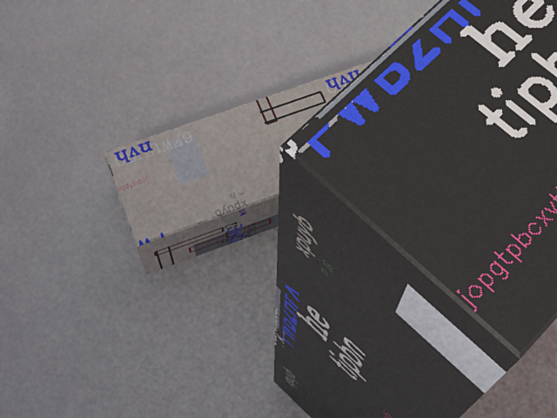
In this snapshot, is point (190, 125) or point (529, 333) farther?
point (190, 125)

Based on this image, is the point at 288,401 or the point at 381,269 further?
the point at 288,401

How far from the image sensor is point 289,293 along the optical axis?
0.282 m

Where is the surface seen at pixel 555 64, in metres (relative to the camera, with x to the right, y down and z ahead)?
(0.060, -0.031, 0.206)

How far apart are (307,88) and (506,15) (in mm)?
216

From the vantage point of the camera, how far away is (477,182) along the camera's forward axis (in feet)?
0.642

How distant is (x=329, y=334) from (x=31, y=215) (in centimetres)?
20.7

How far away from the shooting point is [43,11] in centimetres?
48.1

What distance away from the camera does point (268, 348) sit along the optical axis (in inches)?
16.42

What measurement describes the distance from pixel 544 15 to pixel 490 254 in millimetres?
58

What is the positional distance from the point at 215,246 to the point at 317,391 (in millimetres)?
100

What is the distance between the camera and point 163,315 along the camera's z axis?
422 mm

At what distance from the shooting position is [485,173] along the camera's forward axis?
197mm

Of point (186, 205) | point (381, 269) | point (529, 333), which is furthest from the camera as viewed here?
point (186, 205)

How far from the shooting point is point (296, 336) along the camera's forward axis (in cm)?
31.6

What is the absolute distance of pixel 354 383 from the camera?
11.82 inches

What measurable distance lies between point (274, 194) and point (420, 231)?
21.5 centimetres

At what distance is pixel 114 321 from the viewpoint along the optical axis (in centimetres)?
42.1

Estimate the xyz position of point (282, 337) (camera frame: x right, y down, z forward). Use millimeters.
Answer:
(1, 45, 333)

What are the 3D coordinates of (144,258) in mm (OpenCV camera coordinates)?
(-57, 21, 410)

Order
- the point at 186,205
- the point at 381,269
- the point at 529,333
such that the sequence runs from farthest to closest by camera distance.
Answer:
1. the point at 186,205
2. the point at 381,269
3. the point at 529,333

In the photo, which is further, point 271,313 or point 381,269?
point 271,313

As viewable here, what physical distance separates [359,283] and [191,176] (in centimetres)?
19.3
